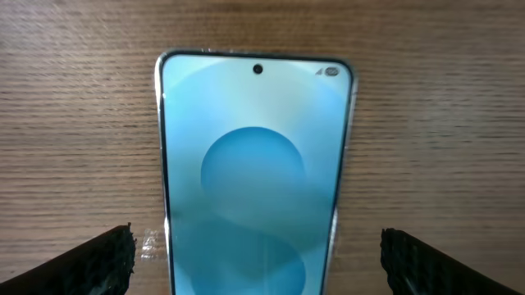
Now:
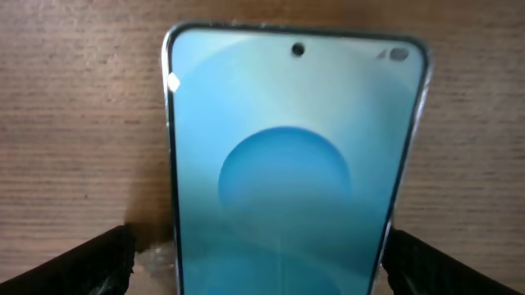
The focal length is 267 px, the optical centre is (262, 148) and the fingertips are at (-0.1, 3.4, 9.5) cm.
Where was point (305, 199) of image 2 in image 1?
[270, 184]
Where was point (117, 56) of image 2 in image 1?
[119, 75]
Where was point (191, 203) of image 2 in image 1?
[179, 189]
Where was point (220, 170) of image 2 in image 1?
[202, 162]
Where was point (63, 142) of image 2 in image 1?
[72, 144]
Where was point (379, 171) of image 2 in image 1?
[325, 160]
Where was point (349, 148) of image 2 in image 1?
[301, 143]
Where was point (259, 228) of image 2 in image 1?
[235, 209]
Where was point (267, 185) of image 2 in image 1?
[240, 173]
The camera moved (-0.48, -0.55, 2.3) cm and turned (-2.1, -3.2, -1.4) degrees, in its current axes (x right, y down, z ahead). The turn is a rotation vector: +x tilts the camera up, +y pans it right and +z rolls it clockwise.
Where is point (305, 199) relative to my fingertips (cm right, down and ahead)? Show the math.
In image 1: (270, 184)
Lens distortion: small
Corrected for the turn = (270, 184) rotated by (2.1, 3.2, 1.4) degrees = (284, 175)
Shift in y = 175 - 199 = -24 px
Pixels from centre = 175 - 148 = 27 px
Depth = (focal length × move down - pixels from centre × move ahead) / shift = (267 × (-0.55) - 27 × 2.3) / (-24) = (-146.85 - 62.1) / (-24) = -208.95 / (-24) = 8.7 cm
Right of the camera = (x - centre x) × depth / focal length = (305 - 262) × 8.7 / 267 = 1.4 cm
Down from the camera = (y - centre y) × depth / focal length = (199 - 148) × 8.7 / 267 = 1.7 cm
From the fingertips = (right, down, depth) - fingertips = (1.4, 1.7, 8.7) - (-0.1, 3.4, 9.5) = (1.5, -1.7, -0.8) cm
Is that point where the fingertips would close? no
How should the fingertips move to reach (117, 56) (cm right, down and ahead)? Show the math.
In image 1: (119, 75)
Lens distortion: small
Corrected for the turn = (119, 75) rotated by (2.1, 3.2, 1.4) degrees = (138, 63)
Shift in x = 138 - 117 = 21 px
Pixels from centre = 138 - 262 = -124 px
Depth = (focal length × move right - pixels from centre × move ahead) / shift = (267 × (-0.48) - (-124) × 2.3) / 21 = (-128.16 - (-285.2)) / 21 = 157.04 / 21 = 7.5 cm
Right of the camera = (x - centre x) × depth / focal length = (117 - 262) × 7.5 / 267 = -4.1 cm
Down from the camera = (y - centre y) × depth / focal length = (56 - 148) × 7.5 / 267 = -2.6 cm
From the fingertips = (right, down, depth) - fingertips = (-4.1, -2.6, 7.5) - (-0.1, 3.4, 9.5) = (-4.0, -6.0, -2.0) cm
Is that point where the fingertips would close? no
